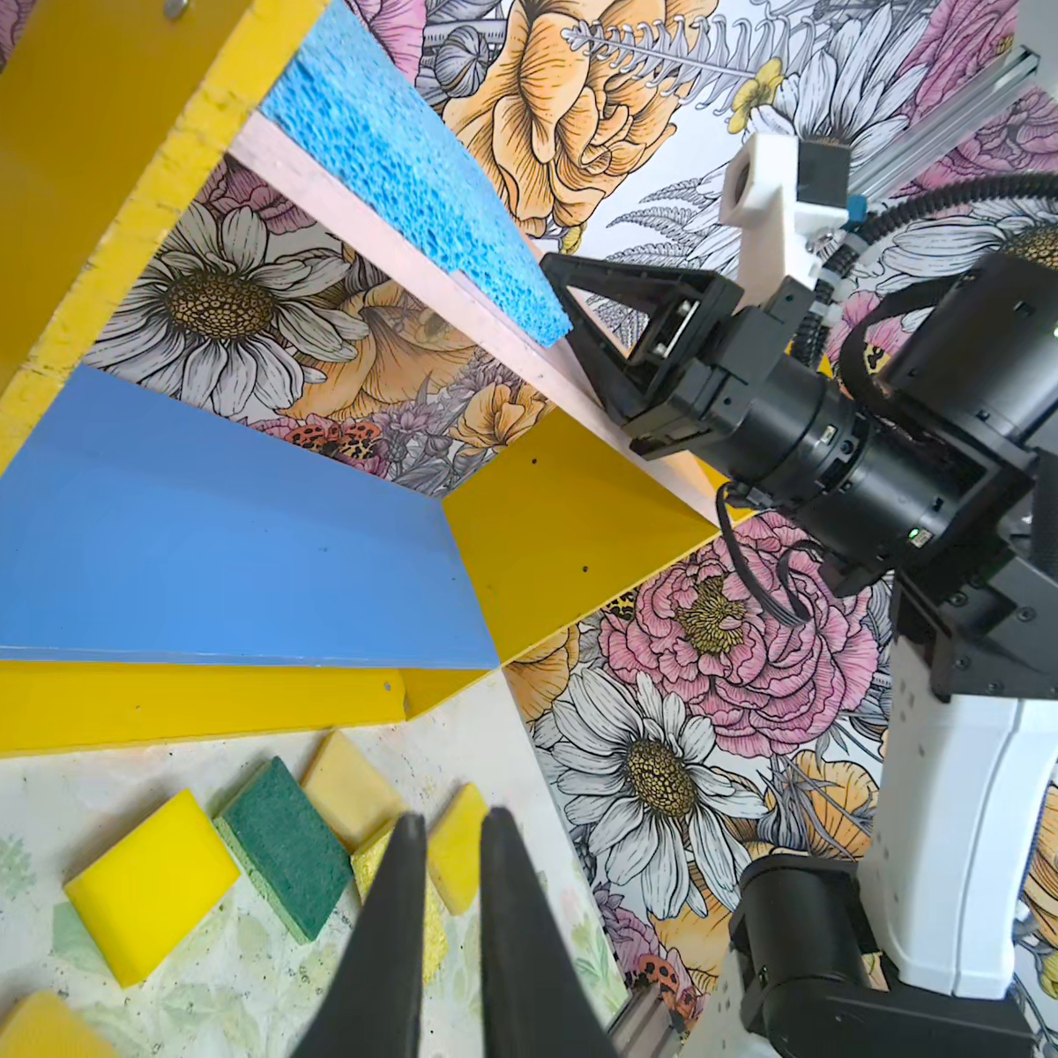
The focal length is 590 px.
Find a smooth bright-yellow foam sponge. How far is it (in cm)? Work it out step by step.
Pixel: (163, 875)
Endpoints: (118, 843), (190, 931)
Span in the image = sqrt((190 - 118)**2 + (931 - 843)**2) = 114 px
True span ~ 7.2 cm
Distance from the camera = focal length * true span / span in the image = 590 * 7.2 / 114 = 37.3 cm
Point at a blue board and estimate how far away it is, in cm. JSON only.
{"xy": [163, 538], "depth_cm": 38.4}
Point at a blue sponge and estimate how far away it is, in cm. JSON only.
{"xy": [346, 104], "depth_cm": 14.6}
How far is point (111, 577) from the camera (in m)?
0.342
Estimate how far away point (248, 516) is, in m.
0.453
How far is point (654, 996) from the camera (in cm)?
78.1
